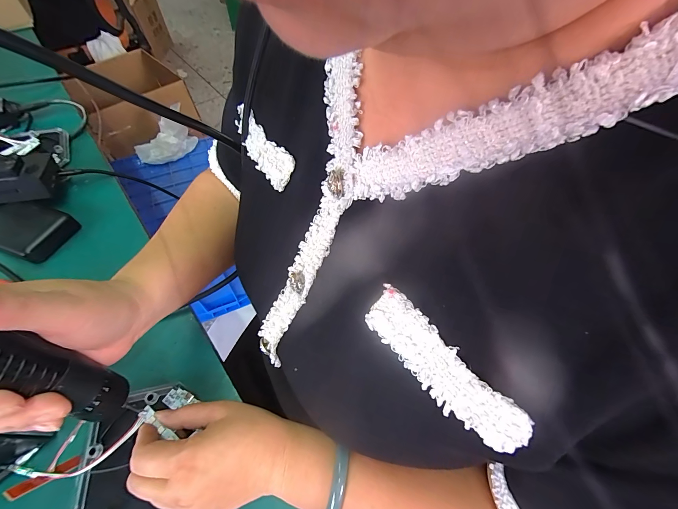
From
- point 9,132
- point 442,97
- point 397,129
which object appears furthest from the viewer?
point 9,132

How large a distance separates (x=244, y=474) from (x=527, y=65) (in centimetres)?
30.0

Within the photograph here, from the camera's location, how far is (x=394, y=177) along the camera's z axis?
14.4 cm

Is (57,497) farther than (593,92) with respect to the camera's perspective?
Yes

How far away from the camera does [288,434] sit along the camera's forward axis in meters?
0.249

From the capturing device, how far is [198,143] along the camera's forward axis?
1.140m

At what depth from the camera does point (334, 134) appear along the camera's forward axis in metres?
0.172

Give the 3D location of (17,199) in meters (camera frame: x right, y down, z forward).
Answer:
(-0.441, -0.075, 0.409)

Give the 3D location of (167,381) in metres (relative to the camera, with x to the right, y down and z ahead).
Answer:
(-0.183, 0.135, 0.318)

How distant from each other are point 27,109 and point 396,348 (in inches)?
31.05

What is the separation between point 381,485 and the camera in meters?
0.226

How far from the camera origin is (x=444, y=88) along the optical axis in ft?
0.404

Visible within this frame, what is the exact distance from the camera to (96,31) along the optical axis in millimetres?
1344

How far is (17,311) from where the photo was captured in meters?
0.146

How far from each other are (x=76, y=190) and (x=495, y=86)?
57.9cm

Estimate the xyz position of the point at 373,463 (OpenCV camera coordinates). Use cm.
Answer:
(2.7, 16.5, 23.5)

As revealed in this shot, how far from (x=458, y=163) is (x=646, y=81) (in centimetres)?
5.5

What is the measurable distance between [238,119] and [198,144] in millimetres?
1045

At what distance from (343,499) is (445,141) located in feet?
0.846

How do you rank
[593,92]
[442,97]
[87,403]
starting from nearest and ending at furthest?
[593,92] < [442,97] < [87,403]

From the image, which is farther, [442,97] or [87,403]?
[87,403]

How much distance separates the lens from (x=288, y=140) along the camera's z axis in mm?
205

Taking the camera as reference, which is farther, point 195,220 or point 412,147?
point 195,220
